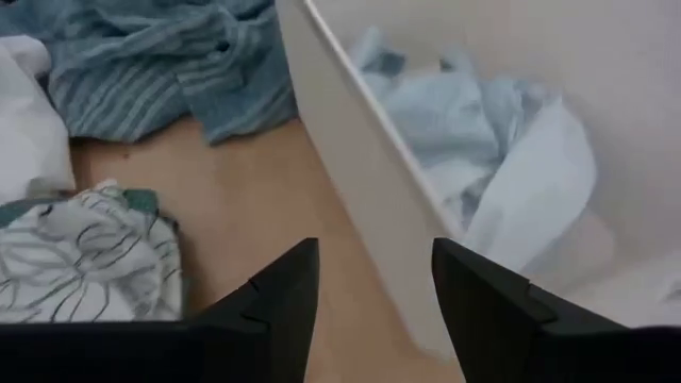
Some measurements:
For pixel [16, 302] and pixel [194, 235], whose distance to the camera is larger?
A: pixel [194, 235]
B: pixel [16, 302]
A: pixel [194, 235]
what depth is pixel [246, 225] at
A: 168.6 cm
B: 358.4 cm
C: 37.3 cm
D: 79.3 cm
C: 37.3 cm
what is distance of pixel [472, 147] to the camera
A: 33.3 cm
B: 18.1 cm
A: 33.3 cm
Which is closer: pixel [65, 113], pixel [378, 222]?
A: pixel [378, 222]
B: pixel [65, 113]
A: pixel [378, 222]
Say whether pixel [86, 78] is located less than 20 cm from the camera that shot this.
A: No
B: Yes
A: No
